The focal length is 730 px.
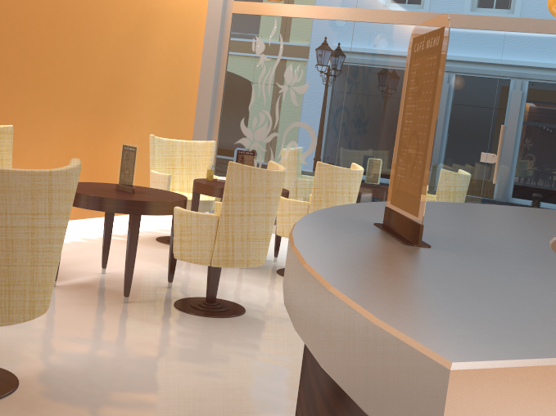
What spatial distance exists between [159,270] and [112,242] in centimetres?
113

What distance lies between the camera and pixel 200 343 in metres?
4.13

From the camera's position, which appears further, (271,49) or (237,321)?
(271,49)

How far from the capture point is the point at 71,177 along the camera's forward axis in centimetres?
305

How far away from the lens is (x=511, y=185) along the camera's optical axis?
7288 mm

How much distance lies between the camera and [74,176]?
10.1 ft

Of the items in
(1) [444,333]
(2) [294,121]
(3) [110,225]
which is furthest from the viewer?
(2) [294,121]

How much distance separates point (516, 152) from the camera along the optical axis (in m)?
7.25

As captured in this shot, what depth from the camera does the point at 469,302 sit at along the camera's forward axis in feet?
2.84

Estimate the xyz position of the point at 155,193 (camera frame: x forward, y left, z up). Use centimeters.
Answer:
(519, 87, 11)

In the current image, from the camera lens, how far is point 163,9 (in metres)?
7.84

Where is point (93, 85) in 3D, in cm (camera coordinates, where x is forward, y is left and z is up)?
(705, 177, 119)

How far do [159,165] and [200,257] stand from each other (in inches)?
113

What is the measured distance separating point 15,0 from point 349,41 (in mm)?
3527

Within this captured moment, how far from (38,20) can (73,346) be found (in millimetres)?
3531

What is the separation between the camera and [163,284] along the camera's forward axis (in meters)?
5.41

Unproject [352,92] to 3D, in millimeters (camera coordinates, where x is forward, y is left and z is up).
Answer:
(7965, -824, 1277)

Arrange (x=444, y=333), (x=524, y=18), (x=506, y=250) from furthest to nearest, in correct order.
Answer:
(x=524, y=18) > (x=506, y=250) > (x=444, y=333)

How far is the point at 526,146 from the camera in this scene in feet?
23.6

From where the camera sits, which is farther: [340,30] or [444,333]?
[340,30]

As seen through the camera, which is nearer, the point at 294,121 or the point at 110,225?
the point at 110,225

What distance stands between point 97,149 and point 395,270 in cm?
657

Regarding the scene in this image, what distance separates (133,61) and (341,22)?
2314mm
